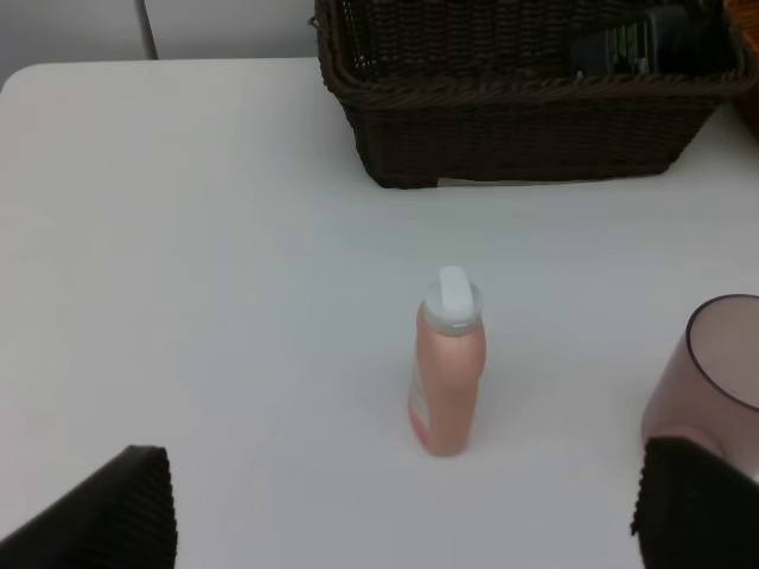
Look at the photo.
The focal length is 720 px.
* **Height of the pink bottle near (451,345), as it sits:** 4.4 inches
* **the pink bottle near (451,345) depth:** 13.3 inches
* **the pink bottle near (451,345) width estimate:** 1.3 inches
